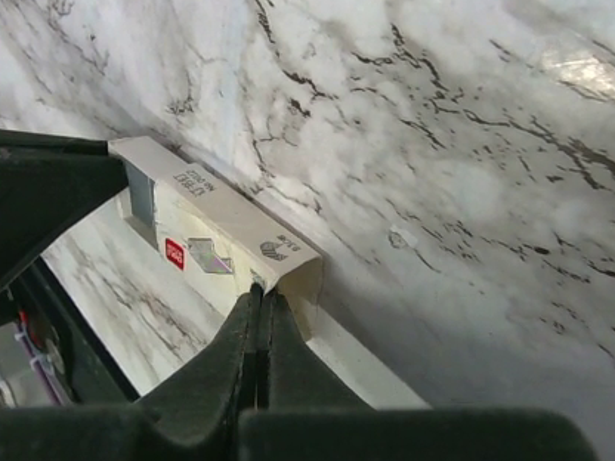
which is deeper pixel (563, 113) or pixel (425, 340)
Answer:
pixel (425, 340)
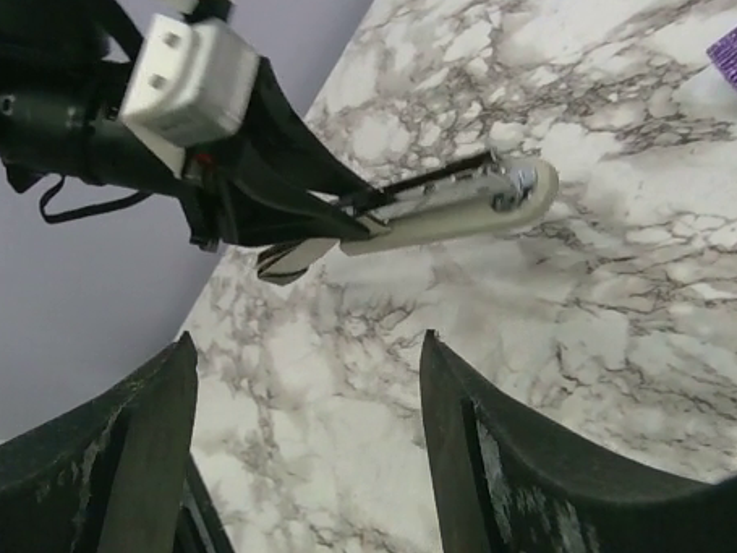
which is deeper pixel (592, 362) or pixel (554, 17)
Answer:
pixel (554, 17)
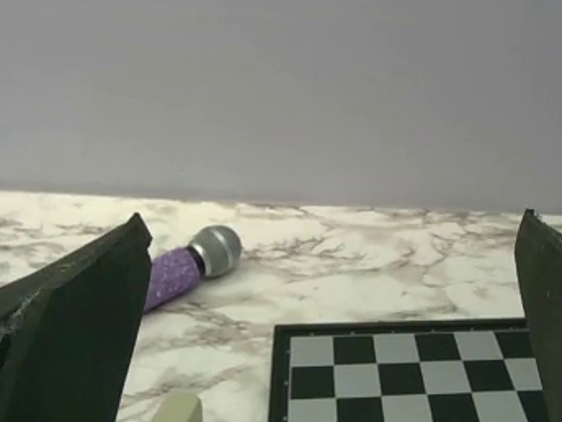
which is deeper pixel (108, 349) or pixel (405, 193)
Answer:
pixel (405, 193)
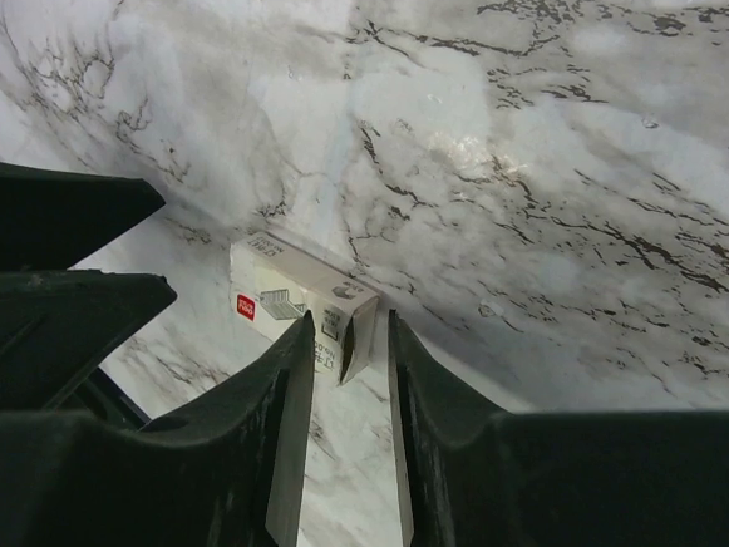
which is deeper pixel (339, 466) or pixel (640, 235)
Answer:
pixel (339, 466)
